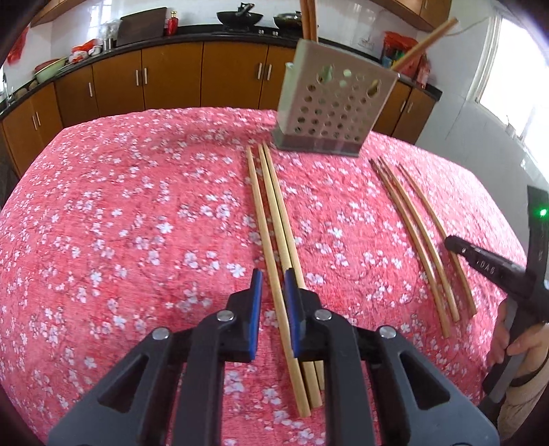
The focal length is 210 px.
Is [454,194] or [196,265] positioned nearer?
[196,265]

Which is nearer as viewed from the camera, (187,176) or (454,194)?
(187,176)

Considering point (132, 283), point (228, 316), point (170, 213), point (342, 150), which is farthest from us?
point (342, 150)

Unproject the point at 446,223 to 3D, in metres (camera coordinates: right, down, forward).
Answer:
(0.252, -0.001, 0.232)

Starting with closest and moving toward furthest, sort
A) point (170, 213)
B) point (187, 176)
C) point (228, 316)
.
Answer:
1. point (228, 316)
2. point (170, 213)
3. point (187, 176)

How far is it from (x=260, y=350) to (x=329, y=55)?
256 mm

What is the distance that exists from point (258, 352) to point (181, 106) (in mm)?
1375

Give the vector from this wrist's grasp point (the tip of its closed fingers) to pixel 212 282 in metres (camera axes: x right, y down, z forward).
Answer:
(-0.040, 0.004, 0.002)

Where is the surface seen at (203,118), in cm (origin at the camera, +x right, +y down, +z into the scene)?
(-10.6, -15.8, 27.6)

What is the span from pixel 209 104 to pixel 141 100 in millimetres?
452

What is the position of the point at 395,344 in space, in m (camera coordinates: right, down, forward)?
(0.039, 0.039, 0.052)

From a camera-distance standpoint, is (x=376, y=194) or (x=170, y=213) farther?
(x=376, y=194)

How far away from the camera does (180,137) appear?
0.238 meters

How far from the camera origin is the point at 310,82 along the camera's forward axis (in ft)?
0.600

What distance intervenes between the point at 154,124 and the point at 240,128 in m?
0.133

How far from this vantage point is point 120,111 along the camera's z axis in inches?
37.22

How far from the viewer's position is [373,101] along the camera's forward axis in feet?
0.680

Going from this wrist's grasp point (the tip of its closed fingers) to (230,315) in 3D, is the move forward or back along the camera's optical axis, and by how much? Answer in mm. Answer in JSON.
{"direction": "back", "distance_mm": 62}

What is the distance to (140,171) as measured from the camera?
18.8 cm

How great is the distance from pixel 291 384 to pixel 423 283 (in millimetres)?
152

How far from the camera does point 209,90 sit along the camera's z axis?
40.88 inches

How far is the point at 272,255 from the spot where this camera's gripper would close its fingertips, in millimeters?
24

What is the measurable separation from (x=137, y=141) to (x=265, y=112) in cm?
21.0

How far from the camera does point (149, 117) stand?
0.267m

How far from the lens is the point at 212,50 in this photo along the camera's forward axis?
835 millimetres

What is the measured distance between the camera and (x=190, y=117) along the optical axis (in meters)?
0.277

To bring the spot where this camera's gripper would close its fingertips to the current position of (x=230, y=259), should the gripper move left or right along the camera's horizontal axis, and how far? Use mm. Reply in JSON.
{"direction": "left", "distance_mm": 31}
